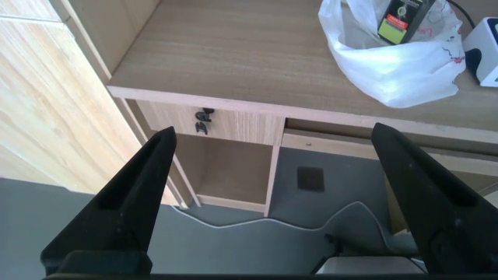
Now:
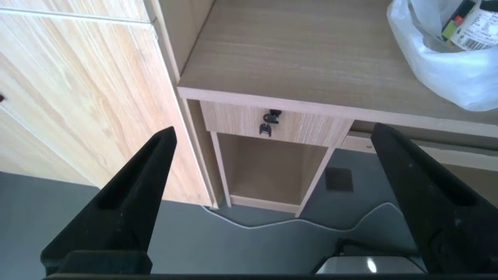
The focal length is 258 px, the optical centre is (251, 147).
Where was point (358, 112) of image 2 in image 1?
[285, 109]
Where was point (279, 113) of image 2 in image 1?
[212, 111]
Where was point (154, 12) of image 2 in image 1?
[67, 11]
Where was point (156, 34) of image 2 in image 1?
[71, 33]
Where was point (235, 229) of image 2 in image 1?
[204, 228]
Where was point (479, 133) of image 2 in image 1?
[403, 129]
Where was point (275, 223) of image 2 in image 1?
[244, 222]
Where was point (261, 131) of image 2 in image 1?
[198, 130]
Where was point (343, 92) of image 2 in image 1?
[270, 90]
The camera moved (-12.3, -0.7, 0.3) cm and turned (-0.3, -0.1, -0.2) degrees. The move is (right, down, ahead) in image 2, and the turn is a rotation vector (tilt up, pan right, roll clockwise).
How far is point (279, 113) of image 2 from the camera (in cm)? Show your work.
Match in image 1: (212, 111)
Lens distortion: small
Without the rotation = (212, 111) rotated by (0.3, 0.1, 0.2) degrees = (213, 109)
Parallax in x = 213 - 279 = -66 px
Pixels from centre = 213 - 251 = -38 px
Depth = (focal length * move right - pixels from centre * move ahead) / parallax = (258 * (-12.3) - (-38) * 0.3) / (-66) = (-3173.4 - (-11.4)) / (-66) = -3162 / (-66) = 47.9 cm
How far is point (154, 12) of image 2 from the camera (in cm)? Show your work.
Match in image 1: (67, 11)
Lens distortion: small
Without the rotation = (67, 11) rotated by (0.3, 0.1, 0.2) degrees = (68, 9)
Parallax in x = 68 - 154 = -86 px
Pixels from centre = 68 - 251 = -183 px
Depth = (focal length * move right - pixels from centre * move ahead) / parallax = (258 * (-12.3) - (-183) * 0.3) / (-86) = (-3173.4 - (-54.9)) / (-86) = -3118.5 / (-86) = 36.3 cm
